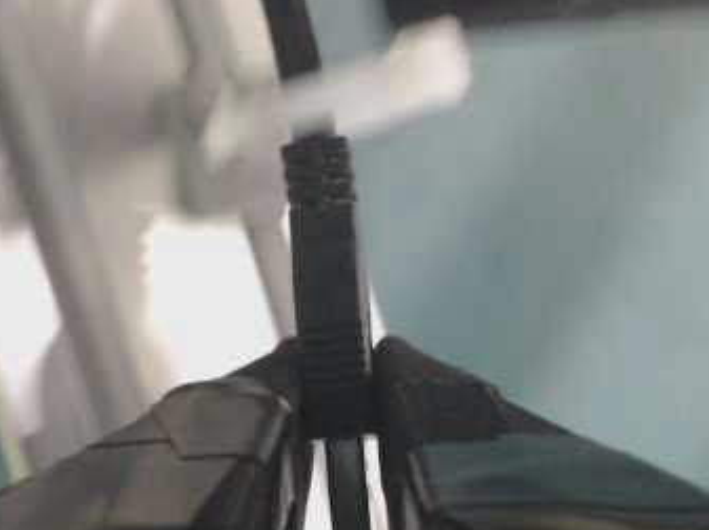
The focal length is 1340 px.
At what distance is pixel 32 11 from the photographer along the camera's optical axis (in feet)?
0.546

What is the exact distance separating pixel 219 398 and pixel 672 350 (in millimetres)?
169

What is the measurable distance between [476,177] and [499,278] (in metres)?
0.019

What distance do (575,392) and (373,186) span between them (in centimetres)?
5.8

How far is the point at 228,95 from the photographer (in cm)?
16.3

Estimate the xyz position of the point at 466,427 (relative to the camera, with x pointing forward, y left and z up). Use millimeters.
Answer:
(108, -9, -13)

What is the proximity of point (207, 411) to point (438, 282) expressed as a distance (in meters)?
0.125

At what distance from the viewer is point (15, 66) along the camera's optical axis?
16.4 centimetres

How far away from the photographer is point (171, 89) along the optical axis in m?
0.174

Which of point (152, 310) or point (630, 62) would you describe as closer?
point (152, 310)

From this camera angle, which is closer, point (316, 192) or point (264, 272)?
point (316, 192)

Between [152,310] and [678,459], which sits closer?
[152,310]

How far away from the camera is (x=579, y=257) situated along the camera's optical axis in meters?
0.260

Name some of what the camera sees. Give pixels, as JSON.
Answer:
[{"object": "USB cable", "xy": [331, 310]}, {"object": "white ring", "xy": [346, 85]}]

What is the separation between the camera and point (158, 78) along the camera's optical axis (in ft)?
0.575

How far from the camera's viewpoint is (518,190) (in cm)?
25.3

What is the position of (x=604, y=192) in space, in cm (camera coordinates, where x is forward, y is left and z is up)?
(26.7, -5.0, 1.4)

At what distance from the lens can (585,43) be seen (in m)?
0.272
